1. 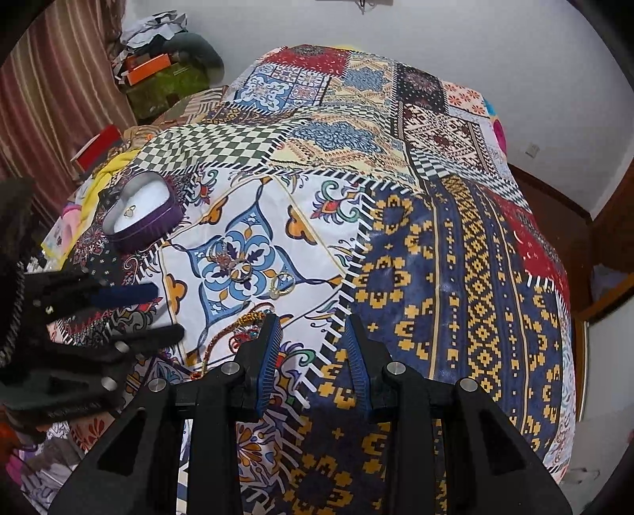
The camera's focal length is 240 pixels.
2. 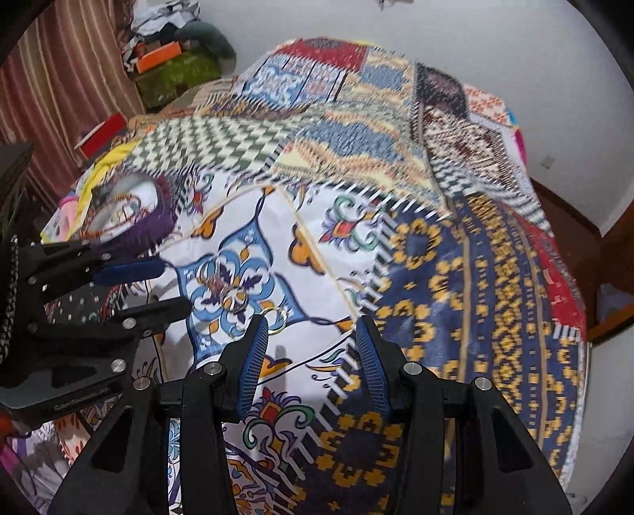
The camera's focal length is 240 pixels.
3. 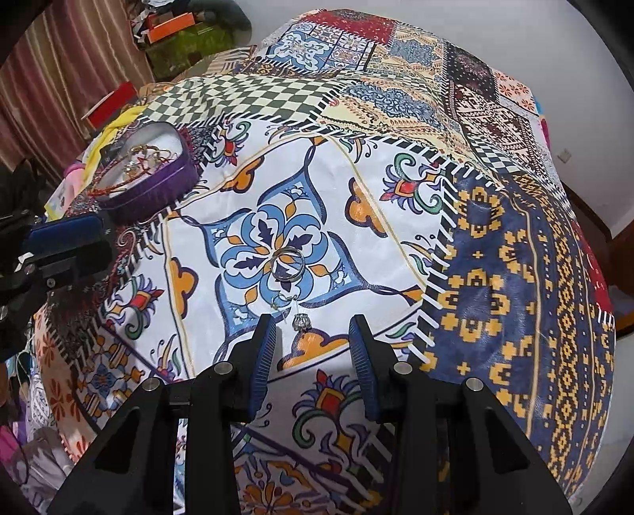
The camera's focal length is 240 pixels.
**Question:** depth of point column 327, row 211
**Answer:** 15.3 cm

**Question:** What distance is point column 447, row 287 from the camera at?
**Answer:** 12.0 cm

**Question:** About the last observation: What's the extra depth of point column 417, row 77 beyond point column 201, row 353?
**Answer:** 22.4 cm

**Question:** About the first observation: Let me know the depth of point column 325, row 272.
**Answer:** 19.6 cm

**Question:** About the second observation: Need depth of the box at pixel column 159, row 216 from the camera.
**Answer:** 19.2 cm

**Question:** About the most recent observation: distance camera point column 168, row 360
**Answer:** 12.2 cm

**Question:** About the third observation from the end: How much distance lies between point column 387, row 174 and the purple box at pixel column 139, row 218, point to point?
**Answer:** 26.7 cm

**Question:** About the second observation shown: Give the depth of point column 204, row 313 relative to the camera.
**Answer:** 17.1 cm

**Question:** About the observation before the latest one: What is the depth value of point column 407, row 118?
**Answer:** 41.3 cm

